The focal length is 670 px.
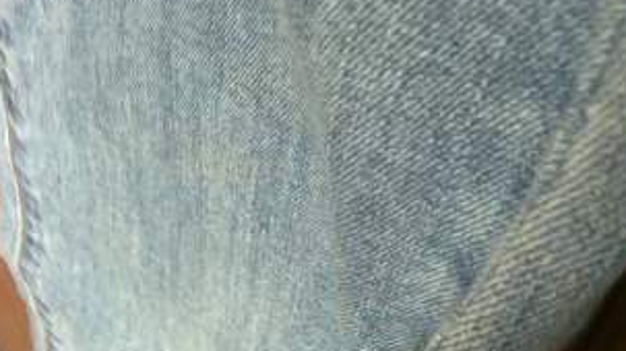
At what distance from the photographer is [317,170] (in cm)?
10.6

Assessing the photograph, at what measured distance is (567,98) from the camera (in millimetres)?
68

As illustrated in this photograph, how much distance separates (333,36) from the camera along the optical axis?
0.291 feet

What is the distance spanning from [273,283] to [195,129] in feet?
0.108

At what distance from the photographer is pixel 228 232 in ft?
0.451

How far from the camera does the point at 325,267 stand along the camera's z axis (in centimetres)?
11.7

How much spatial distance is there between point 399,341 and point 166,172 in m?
0.063

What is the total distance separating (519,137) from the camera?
0.245 ft

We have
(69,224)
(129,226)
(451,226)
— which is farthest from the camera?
(69,224)

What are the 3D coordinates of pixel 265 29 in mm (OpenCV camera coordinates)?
(-7, -22, 101)

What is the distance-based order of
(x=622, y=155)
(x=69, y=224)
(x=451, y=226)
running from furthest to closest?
(x=69, y=224), (x=451, y=226), (x=622, y=155)

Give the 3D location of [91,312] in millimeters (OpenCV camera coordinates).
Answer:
(-67, 42, 219)

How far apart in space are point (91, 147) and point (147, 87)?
37 millimetres

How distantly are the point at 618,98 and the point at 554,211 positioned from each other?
1.7 cm

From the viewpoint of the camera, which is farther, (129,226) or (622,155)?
(129,226)

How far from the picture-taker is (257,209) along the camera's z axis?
12.6cm

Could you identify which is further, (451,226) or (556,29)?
(451,226)

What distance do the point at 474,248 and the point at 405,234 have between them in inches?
0.47

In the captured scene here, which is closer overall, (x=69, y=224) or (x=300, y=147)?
(x=300, y=147)

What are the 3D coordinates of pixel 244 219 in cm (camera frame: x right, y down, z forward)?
(-1.2, 0.8, 13.1)

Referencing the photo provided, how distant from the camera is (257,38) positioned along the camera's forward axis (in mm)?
104

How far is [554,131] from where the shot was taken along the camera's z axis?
0.071 m
